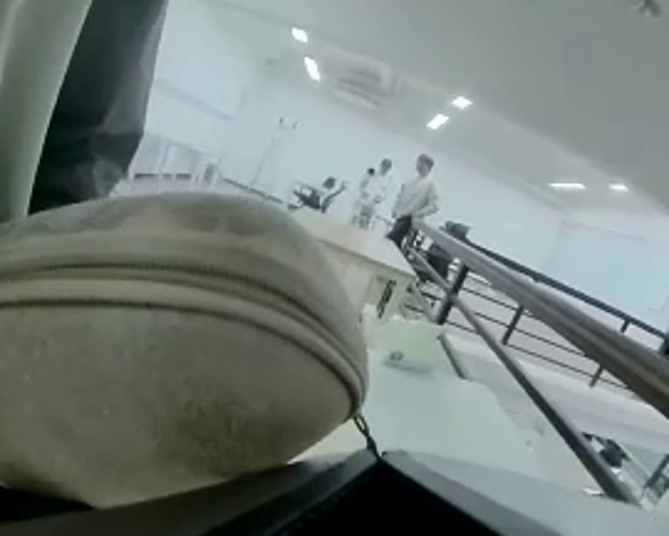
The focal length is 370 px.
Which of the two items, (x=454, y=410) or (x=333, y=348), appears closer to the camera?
(x=333, y=348)

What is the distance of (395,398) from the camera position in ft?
2.180

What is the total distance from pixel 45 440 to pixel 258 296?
7.2 centimetres

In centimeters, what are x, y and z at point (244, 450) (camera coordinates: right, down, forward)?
(-2.5, 5.0, 9.6)

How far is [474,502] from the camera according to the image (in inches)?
2.77

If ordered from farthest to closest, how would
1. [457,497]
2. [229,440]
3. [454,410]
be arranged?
[454,410], [229,440], [457,497]

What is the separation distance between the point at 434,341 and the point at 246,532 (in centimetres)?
80.9

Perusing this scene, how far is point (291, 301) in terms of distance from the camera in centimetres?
9.8

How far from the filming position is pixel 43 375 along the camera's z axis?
8.3 cm

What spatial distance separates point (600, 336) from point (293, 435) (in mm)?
846

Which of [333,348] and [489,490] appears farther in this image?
[333,348]

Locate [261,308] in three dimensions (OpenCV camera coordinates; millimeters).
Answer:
(-19, 10, 95)

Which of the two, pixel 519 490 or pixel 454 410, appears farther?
pixel 454 410

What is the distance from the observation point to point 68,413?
0.085 meters

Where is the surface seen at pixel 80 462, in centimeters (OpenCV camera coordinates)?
(-7.1, 5.3, 8.8)

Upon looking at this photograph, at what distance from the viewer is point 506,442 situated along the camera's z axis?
628 millimetres

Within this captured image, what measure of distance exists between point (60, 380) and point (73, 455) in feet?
0.074

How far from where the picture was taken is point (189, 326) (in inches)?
3.55

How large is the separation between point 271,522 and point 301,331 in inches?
1.83

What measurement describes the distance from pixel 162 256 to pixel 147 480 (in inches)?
2.44

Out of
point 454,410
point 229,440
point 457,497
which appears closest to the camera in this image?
point 457,497

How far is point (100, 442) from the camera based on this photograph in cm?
8.8

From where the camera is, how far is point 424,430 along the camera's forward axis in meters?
0.596
